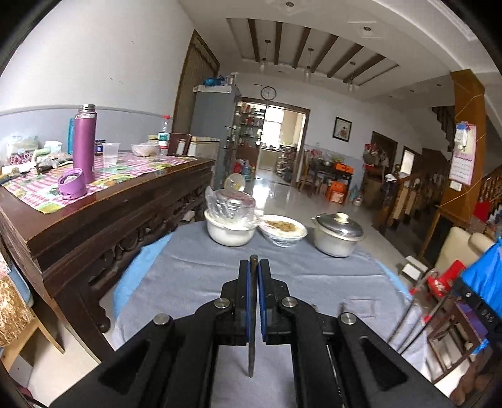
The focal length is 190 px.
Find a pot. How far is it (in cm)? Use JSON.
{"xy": [337, 234], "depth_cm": 61.1}
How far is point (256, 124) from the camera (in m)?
4.475
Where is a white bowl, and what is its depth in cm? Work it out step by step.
Position in the image: (220, 233)
Endpoints: (206, 224), (250, 240)
Span in pixels = sqrt((250 - 206)^2 + (240 - 224)^2) = 47 px
True span ≈ 15.1 cm
Distance from the camera = focal length * true span / span in pixels = 190 * 15.1 / 47 = 61.0 cm
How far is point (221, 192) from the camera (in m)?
0.603
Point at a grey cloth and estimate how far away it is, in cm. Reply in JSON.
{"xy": [187, 276], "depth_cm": 44.4}
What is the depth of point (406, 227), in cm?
243.2
